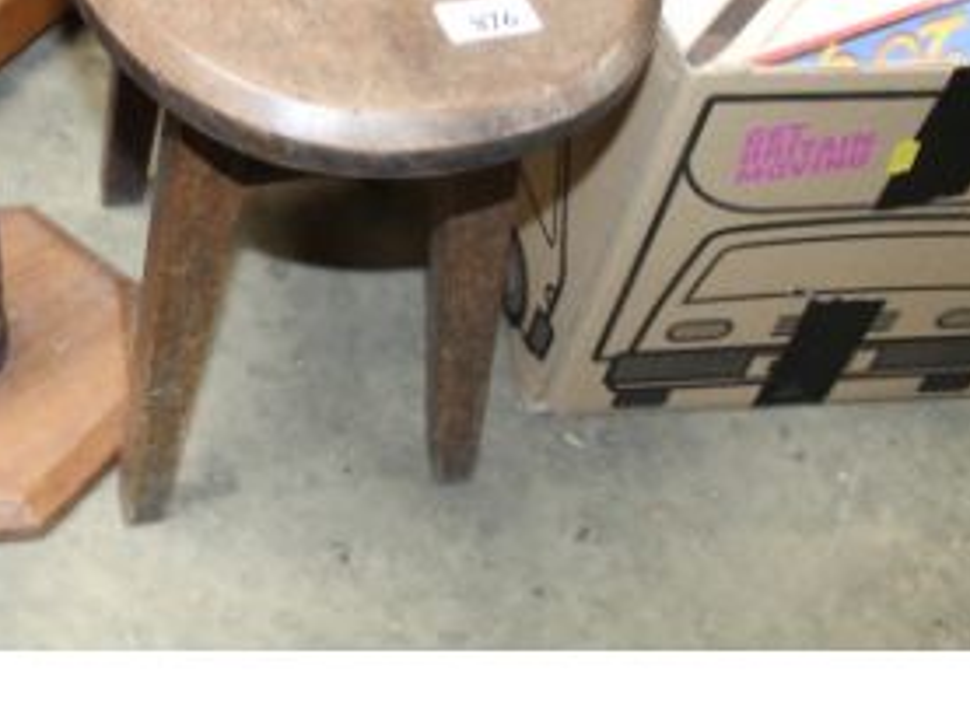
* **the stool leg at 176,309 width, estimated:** 4 cm
